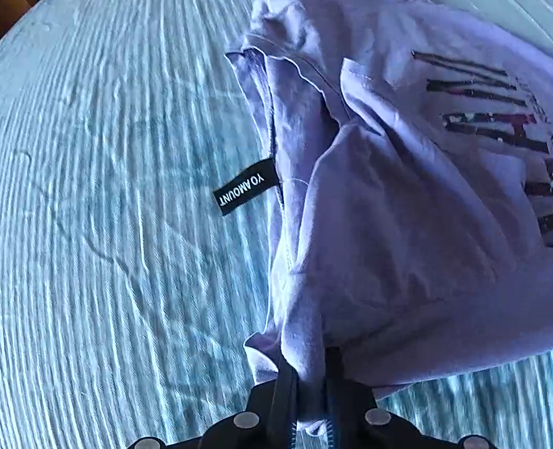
Locate a black neck label and estimate the distance from the camera (millimeters). (244,185), 173 mm
From where this photo was taken, how far away is pixel (505,391)? 127 mm.
Tell me which of pixel (68,216) and the purple T-shirt @ (415,213) sits nearer to the lens. The purple T-shirt @ (415,213).
Q: distance between the blue striped bed @ (76,261) and pixel (149,247)? 56 mm.
Tell me if pixel (286,325) is farther away than pixel (111,387). True or false? False.
